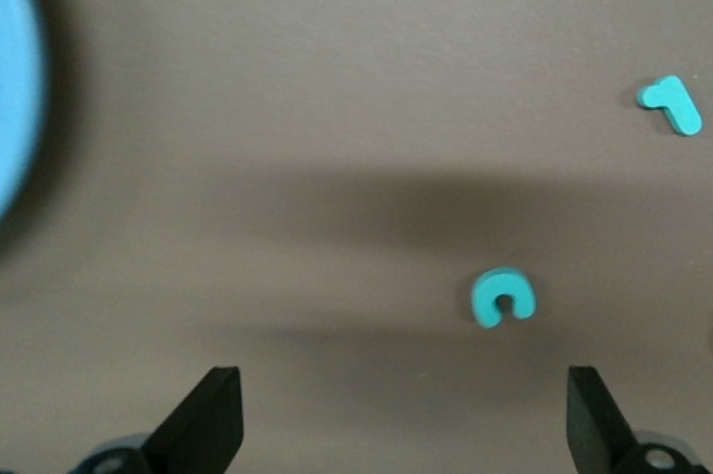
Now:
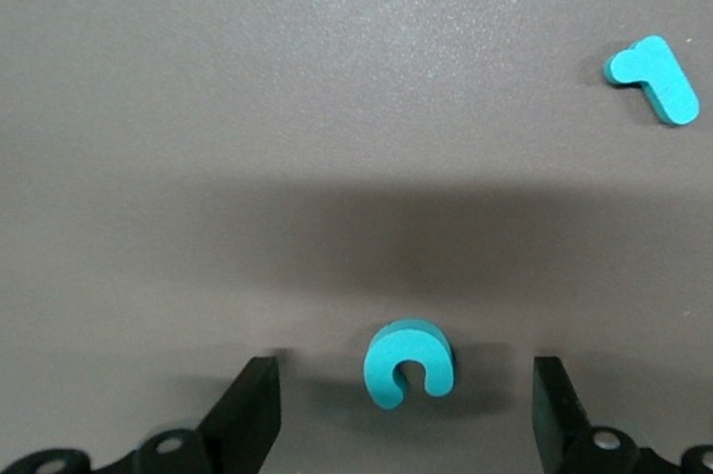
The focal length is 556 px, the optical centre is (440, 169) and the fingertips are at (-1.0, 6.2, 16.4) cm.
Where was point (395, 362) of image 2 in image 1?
[494, 296]
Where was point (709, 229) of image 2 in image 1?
[707, 205]
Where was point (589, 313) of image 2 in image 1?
[623, 262]
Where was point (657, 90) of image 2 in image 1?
[674, 112]
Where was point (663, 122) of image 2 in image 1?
[677, 132]
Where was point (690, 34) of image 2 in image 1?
[697, 72]
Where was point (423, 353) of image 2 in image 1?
[513, 290]
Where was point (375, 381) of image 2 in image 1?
[480, 309]
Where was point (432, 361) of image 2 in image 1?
[519, 295]
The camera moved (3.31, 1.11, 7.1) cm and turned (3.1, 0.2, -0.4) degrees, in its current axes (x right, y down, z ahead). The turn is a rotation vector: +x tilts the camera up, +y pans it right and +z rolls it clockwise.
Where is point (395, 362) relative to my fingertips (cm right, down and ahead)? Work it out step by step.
Same point in image 1: (494, 296)
Lens distortion: small
Without the rotation = (494, 296) rotated by (-3.1, -0.2, 0.4) degrees = (492, 328)
Shift in x = 492 - 395 = 97 px
Pixels from centre = 492 - 440 = 52 px
Depth = (focal length * move right - pixels from centre * move ahead) / shift = (556 * 3.31 - 52 * 7.1) / 97 = (1840.36 - 369.2) / 97 = 1471.16 / 97 = 15.2 cm
Right of the camera = (x - centre x) * depth / focal length = (395 - 440) * 15.2 / 556 = -1.2 cm
Down from the camera = (y - centre y) * depth / focal length = (362 - 169) * 15.2 / 556 = 5.3 cm
From the fingertips = (right, down, depth) - fingertips = (-1.2, 5.3, 15.2) - (-1.0, 6.2, 16.4) = (-0.2, -0.9, -1.2) cm
If I closed now, would that point be between the fingertips? maybe
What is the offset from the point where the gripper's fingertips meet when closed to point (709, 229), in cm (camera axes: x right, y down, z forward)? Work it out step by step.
Same point in image 1: (707, 205)
Lens distortion: small
Without the rotation = (707, 205) rotated by (-3.1, -0.2, 0.4) degrees = (706, 237)
Shift in y = 237 - 229 = 8 px, too small to triangulate
Depth ≈ 15.7 cm
Right of the camera = (x - centre x) * depth / focal length = (709 - 440) * 15.7 / 556 = 7.6 cm
Down from the camera = (y - centre y) * depth / focal length = (229 - 169) * 15.7 / 556 = 1.7 cm
From the fingertips = (right, down, depth) - fingertips = (7.6, 1.7, 15.7) - (-1.0, 6.2, 16.4) = (8.6, -4.5, -0.7) cm
If I closed now, would that point be between the fingertips? no
